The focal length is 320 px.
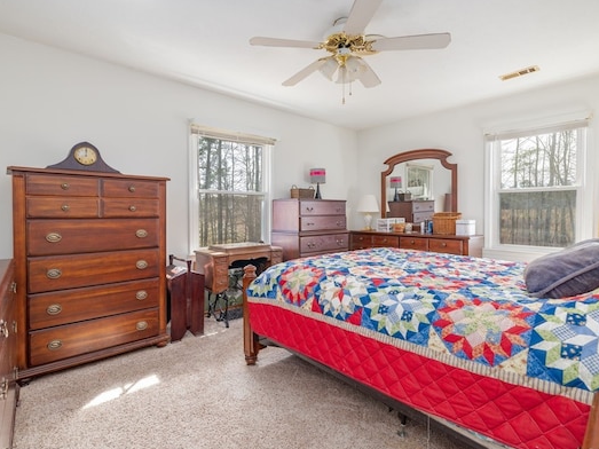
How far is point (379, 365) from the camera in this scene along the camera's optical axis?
1.54 metres

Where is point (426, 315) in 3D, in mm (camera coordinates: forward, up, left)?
(1410, -401, -558)

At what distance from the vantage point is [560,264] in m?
1.45

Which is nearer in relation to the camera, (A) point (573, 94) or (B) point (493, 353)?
(B) point (493, 353)

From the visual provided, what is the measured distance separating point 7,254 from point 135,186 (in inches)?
47.4

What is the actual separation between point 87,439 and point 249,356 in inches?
41.7

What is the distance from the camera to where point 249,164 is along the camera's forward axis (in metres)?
4.09

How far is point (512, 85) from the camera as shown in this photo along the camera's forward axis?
354cm

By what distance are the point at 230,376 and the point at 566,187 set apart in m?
4.02

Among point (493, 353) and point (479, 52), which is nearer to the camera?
point (493, 353)

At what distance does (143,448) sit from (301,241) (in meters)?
2.71

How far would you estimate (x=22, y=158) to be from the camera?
2.54m

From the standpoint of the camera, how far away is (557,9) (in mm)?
2183

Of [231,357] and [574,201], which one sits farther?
[574,201]

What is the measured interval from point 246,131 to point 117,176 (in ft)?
6.23

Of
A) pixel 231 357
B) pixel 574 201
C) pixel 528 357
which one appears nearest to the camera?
pixel 528 357

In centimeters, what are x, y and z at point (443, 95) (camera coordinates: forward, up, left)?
(383, 154, -172)

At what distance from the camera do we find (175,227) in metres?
3.47

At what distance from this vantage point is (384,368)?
4.99 ft

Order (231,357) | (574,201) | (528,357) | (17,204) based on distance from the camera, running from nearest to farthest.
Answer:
(528,357), (17,204), (231,357), (574,201)

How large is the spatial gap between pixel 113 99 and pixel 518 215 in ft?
15.5

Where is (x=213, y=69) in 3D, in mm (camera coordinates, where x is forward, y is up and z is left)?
(3043, 1507, 839)

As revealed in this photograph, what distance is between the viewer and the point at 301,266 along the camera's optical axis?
2204 millimetres
